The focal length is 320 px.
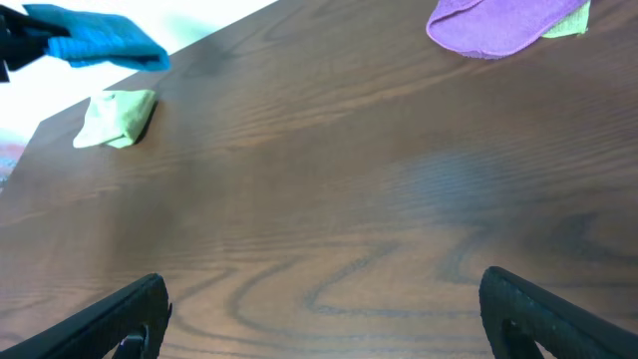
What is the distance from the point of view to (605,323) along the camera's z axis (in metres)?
0.061

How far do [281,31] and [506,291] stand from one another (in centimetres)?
58.7

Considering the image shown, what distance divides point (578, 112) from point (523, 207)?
0.350 feet

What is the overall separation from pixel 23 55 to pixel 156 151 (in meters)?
0.229

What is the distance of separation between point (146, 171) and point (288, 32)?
1.147 feet

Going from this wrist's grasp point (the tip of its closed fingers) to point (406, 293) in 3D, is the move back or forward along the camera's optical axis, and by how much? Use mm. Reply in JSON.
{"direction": "forward", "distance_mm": 194}

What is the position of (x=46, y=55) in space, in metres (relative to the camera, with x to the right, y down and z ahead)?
(-0.337, -0.153, 0.400)

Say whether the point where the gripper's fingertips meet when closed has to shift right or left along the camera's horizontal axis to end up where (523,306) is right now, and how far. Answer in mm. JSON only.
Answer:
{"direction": "right", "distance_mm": 48}

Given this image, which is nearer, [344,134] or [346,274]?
[346,274]

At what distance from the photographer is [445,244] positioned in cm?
29.4

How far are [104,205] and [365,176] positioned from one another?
48.6cm

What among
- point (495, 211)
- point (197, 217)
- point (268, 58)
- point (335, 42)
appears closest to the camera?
point (495, 211)

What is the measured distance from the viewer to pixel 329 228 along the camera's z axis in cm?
35.4

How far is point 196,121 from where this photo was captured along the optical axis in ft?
1.859

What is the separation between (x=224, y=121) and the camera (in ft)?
1.735

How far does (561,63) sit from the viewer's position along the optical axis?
0.322 metres

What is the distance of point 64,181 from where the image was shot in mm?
687

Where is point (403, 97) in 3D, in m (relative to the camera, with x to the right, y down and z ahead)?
(0.105, -0.098, 0.390)

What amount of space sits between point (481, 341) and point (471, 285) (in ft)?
0.138

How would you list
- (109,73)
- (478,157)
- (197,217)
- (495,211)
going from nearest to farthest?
(495,211) < (478,157) < (197,217) < (109,73)

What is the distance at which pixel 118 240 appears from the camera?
0.511m

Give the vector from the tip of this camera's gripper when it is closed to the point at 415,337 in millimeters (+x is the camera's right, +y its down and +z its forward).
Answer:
(83, 99, 176)

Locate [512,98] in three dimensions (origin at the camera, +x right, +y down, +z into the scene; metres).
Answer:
(0.201, -0.082, 0.328)

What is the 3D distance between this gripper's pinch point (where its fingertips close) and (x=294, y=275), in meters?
0.262

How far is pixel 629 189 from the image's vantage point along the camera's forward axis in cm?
25.2

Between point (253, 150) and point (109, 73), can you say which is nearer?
point (253, 150)

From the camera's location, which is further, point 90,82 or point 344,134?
point 90,82
